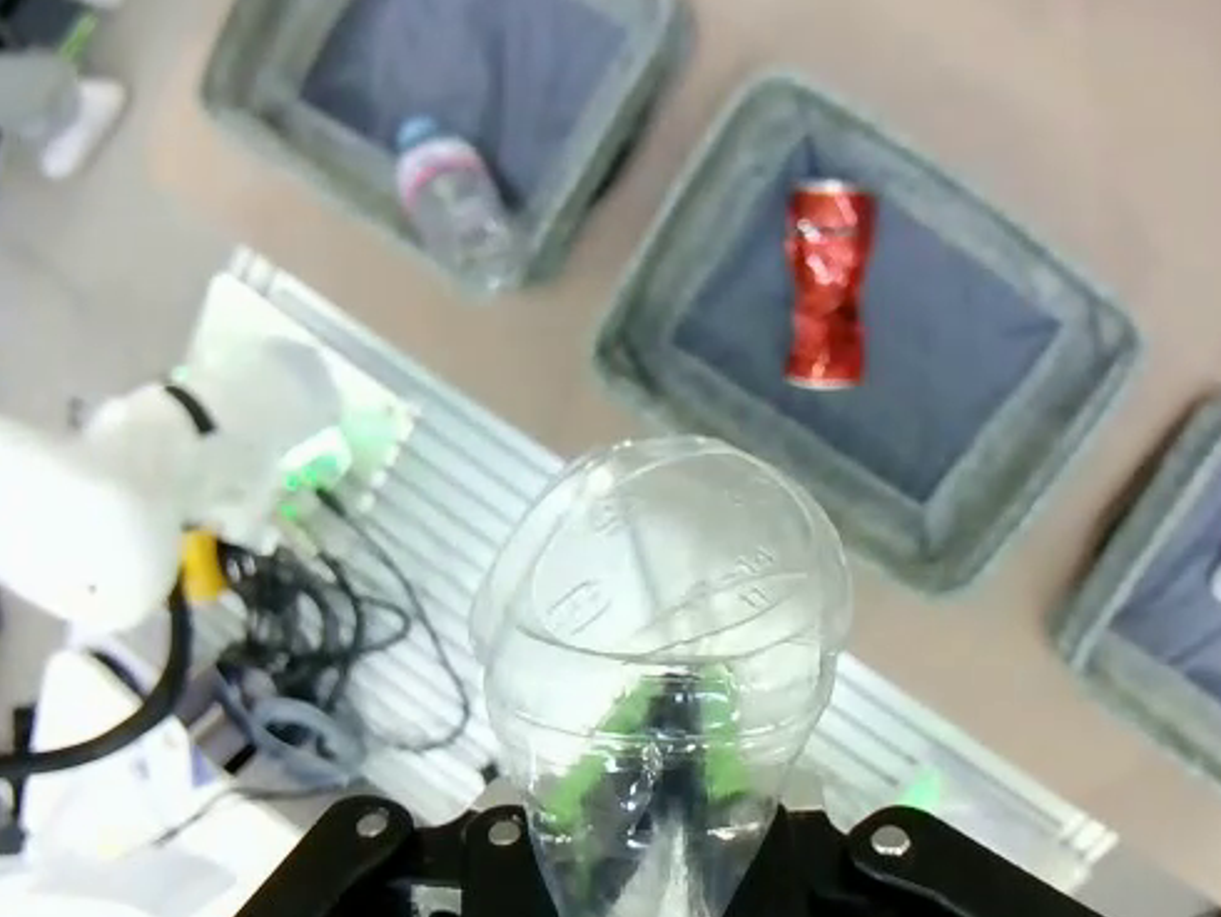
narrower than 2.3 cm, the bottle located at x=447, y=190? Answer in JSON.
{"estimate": false}

